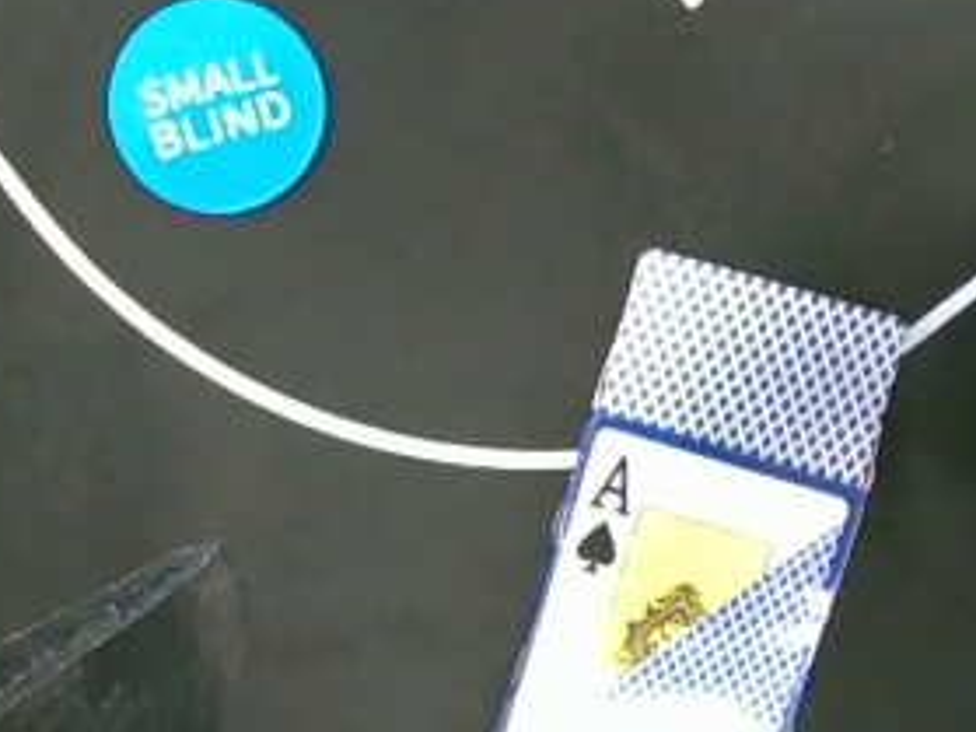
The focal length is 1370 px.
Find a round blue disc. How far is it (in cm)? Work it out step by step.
Location: (211, 85)
Edge pixels: (110, 106), (327, 106)
Span in the image = 327 − 110 = 217 px
True span ≈ 5.1 cm
Depth = focal length × true span ÷ span in the image = 1370 × 5.1 ÷ 217 = 32.2 cm
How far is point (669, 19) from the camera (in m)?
0.324
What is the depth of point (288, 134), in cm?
32.1
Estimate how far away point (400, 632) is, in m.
0.333
